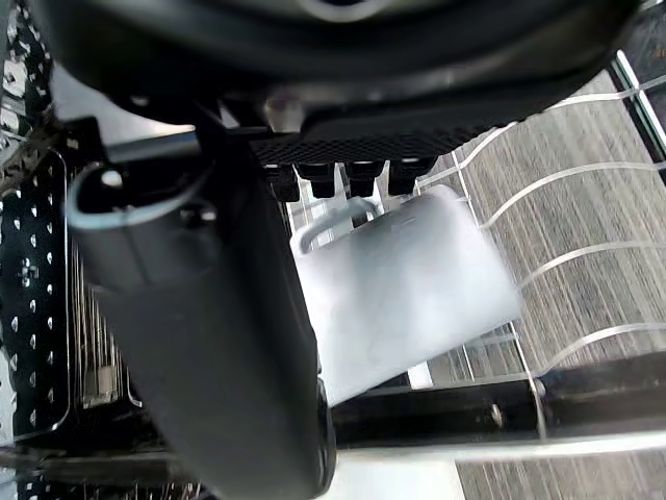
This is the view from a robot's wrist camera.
> How far away does pixel (586, 425) sit from the point where this was shot? Round it.
14 cm.
> What is the distance between the camera and pixel (289, 394)? Round it.
6 cm.
> Please report the distance between the lens and pixel (258, 423). Round it.
6 cm.
